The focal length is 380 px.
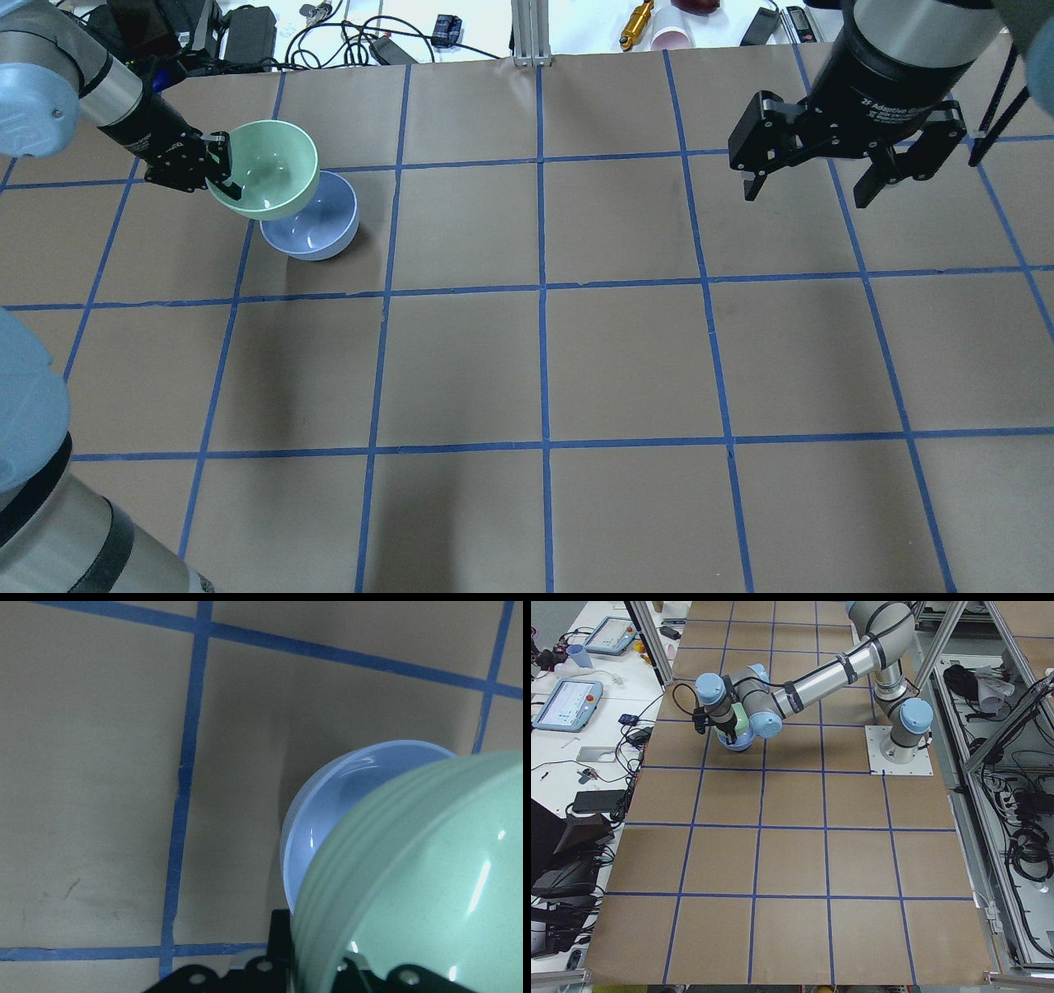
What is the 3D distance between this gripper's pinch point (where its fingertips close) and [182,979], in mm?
65

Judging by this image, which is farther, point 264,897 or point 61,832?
point 264,897

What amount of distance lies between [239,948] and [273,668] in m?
0.222

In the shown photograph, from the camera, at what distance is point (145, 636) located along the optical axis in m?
0.247

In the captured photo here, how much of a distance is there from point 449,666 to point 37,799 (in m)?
0.322

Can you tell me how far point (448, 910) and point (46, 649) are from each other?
0.270 metres

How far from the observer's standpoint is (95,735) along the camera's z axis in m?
0.252

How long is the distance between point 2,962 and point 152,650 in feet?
0.794

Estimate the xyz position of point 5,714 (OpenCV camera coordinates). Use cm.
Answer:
(-16.2, -5.2, 23.7)

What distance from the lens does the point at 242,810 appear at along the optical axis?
287mm

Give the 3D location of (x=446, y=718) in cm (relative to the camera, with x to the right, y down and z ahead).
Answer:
(15.1, -6.6, 31.3)

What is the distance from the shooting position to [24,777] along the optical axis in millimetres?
246

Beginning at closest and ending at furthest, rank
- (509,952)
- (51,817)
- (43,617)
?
1. (509,952)
2. (43,617)
3. (51,817)

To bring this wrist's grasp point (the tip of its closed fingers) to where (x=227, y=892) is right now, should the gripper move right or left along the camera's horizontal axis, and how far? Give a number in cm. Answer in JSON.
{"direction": "left", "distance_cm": 4.1}

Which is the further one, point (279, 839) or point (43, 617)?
point (279, 839)

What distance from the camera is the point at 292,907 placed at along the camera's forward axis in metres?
0.230

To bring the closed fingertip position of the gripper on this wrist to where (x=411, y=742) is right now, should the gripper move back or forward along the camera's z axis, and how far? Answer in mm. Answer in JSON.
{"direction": "forward", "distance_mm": 67}

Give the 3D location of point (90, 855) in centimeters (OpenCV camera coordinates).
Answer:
(-12.2, 4.0, 26.7)

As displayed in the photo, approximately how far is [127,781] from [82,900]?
0.305 feet

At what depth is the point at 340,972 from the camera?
11.0cm

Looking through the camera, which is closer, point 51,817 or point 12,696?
point 12,696

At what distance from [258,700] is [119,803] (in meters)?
0.122

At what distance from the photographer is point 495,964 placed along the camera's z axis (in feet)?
0.559

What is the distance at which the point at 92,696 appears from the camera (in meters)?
0.247

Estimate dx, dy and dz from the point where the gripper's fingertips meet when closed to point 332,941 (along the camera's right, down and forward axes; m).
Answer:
(0.007, -0.018, -0.054)

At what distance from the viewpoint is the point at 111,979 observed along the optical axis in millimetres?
289

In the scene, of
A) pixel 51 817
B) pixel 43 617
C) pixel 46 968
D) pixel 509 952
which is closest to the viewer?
pixel 509 952
